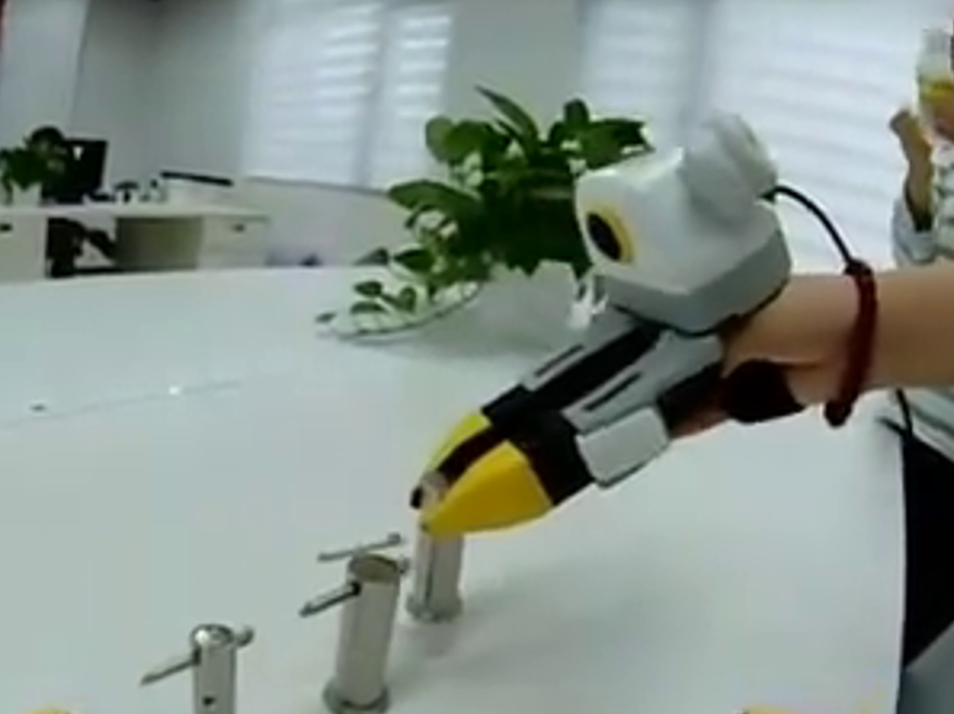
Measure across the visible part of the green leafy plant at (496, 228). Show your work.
Actual size ≈ 27.5 cm
Edge pixels: (407, 182), (583, 274)
Apparent size = √((583 - 407)² + (274 - 182)²) = 199 px
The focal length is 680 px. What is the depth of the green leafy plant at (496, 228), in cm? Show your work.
Distance = focal length · actual size / apparent size = 680 · 27.5 / 199 = 94.0 cm
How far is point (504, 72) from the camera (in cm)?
277.9
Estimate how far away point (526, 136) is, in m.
0.882
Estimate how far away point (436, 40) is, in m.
3.017
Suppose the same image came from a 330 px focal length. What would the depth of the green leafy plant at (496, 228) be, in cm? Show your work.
Distance = focal length · actual size / apparent size = 330 · 27.5 / 199 = 45.6 cm
